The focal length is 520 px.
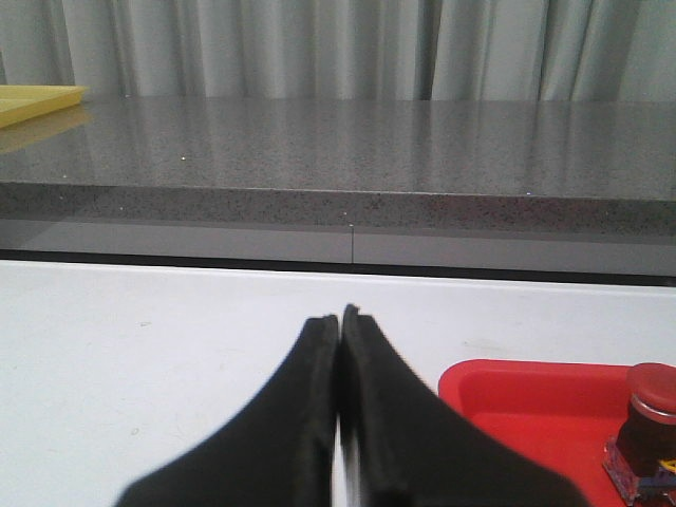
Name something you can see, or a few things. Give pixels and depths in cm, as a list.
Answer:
- yellow tray (33,102): 88.4 cm

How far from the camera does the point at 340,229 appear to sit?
0.556 meters

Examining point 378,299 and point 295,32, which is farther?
point 295,32

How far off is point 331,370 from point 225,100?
1.014 metres

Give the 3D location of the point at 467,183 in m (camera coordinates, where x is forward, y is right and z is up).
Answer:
(0.558, 0.138, 0.050)

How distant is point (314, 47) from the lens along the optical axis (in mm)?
1045

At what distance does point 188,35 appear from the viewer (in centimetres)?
106.1

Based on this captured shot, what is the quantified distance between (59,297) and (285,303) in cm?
23.1

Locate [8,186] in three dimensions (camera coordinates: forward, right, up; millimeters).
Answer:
(571, -361, 48)

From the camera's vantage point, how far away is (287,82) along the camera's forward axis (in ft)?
3.460

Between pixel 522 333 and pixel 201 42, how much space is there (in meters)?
0.858

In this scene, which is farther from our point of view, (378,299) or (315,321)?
(378,299)

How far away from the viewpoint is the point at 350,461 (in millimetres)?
93

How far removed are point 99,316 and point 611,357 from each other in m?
0.460

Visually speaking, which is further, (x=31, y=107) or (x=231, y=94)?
(x=231, y=94)

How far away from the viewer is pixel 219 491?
0.191 ft

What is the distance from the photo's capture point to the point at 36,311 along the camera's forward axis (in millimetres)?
508

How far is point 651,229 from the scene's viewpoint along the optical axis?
1.703 feet
